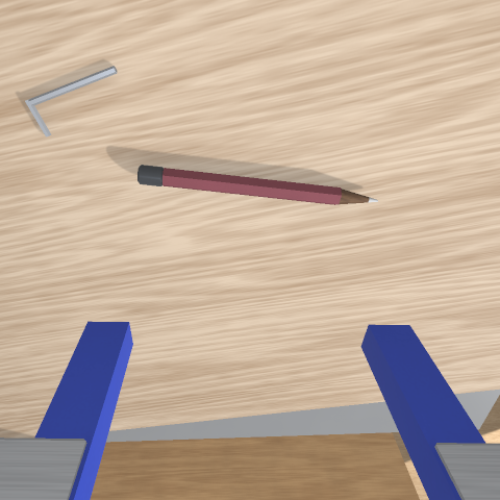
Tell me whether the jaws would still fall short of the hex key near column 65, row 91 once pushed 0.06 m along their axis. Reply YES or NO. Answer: YES
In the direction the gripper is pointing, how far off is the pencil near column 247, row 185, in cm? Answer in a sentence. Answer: Looking down the gripper's axis, the fingertips are behind the pencil near column 247, row 185 by 9 cm.
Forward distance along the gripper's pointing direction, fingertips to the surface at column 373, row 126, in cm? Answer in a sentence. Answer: The forward distance from the fingertips along the approach axis to the surface at column 373, row 126 is 10 cm.
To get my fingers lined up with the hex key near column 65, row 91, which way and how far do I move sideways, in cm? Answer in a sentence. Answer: The lateral offset of the hex key near column 65, row 91 from the gripper fingertips is 9 cm to the left.
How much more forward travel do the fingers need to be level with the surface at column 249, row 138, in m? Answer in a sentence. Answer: The approach depth from the fingertips to the surface at column 249, row 138 is about 0.10 m.
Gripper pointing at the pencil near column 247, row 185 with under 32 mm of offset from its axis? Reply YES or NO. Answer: YES
